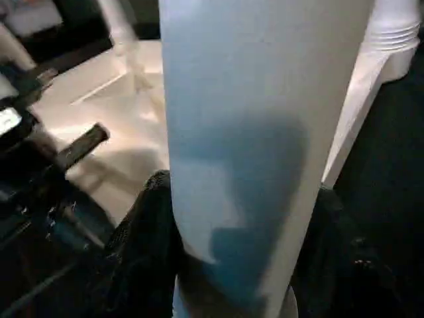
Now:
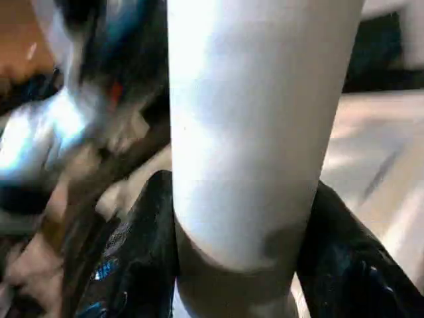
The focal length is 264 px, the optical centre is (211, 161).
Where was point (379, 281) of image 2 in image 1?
on the gripper
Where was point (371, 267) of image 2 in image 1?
on the gripper
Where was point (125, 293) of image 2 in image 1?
on the gripper
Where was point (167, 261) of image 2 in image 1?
on the gripper
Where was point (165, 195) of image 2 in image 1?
on the gripper
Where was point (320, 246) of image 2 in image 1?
on the gripper
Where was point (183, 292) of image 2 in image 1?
on the gripper
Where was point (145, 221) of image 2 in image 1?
on the gripper
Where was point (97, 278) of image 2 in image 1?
on the gripper
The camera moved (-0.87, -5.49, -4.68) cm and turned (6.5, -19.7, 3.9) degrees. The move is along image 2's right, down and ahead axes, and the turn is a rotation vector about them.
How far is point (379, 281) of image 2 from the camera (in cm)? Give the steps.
Same point in image 1: it moves with the camera, so can't triangulate
Depth by eye ≈ 5.6 cm
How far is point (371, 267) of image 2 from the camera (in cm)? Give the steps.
Same point in image 1: it moves with the camera, so can't triangulate
Depth by eye ≈ 5.8 cm
